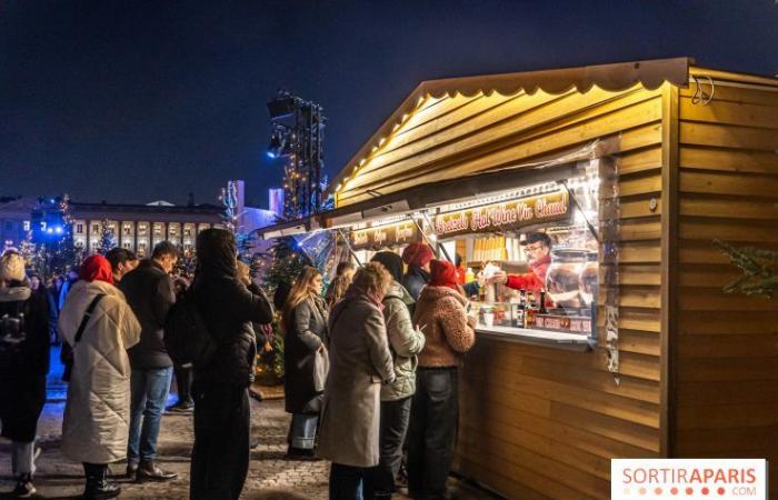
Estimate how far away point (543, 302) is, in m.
6.504
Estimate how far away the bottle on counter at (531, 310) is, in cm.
663.1
